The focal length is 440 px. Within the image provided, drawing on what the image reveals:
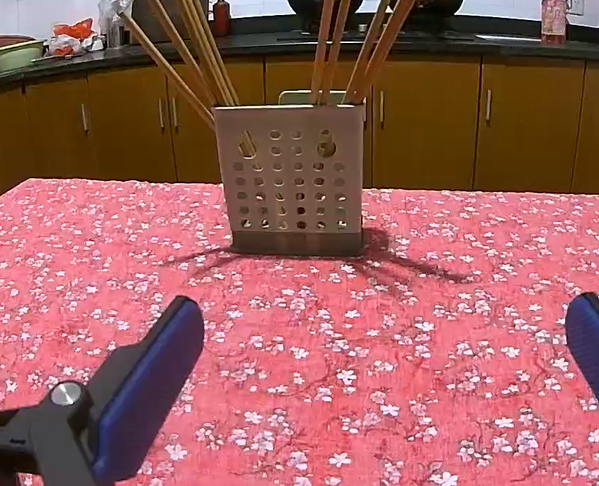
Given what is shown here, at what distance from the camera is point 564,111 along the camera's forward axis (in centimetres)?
135.8

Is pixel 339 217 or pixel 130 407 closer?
pixel 130 407

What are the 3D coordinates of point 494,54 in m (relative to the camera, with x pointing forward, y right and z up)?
(1.310, 0.660, 0.646)

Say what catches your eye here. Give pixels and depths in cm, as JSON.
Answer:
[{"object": "red floral tablecloth", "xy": [460, 356], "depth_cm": 28.4}, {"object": "dark countertop", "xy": [532, 43], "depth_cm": 139.5}, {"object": "red floral table", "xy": [460, 321], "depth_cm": 31.8}, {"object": "perforated metal utensil holder", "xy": [291, 177], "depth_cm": 38.8}]

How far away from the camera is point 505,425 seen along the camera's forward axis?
22.5 cm

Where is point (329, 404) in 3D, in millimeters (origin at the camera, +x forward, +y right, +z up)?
(261, 15, -100)

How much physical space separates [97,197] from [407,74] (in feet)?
3.82

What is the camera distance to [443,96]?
1.41 meters

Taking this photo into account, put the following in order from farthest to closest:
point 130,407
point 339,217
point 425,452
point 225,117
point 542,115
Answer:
point 542,115
point 339,217
point 225,117
point 425,452
point 130,407

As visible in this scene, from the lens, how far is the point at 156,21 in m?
1.88

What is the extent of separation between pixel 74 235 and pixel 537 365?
0.49 m

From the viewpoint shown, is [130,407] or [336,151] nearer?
[130,407]

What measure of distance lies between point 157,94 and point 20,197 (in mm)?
1069

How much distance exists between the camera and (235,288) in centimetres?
38.0

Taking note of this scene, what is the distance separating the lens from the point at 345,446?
231mm

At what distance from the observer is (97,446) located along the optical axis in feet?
0.23

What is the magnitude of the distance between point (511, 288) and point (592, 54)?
145.1 centimetres

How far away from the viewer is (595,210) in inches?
18.11
